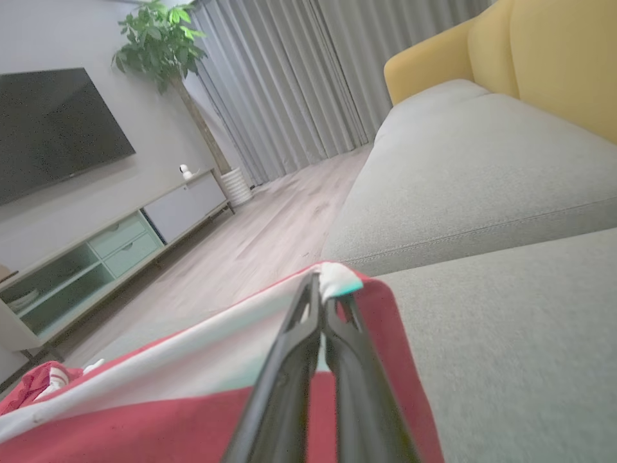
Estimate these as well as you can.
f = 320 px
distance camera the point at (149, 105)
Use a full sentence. The point at (149, 105) sits 3.08 m from the camera.
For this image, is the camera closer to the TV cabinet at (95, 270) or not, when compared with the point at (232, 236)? yes
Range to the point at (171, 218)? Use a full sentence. In camera coordinates, the point at (171, 218) has a depth of 2.54 m.
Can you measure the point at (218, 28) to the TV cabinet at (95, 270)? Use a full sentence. Measured point to point, the point at (218, 28) and the TV cabinet at (95, 270) are 2.93 m apart.
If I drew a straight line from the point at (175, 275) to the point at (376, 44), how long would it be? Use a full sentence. The 3D distance between the point at (175, 275) and the point at (376, 44) comes to 2.87 m.
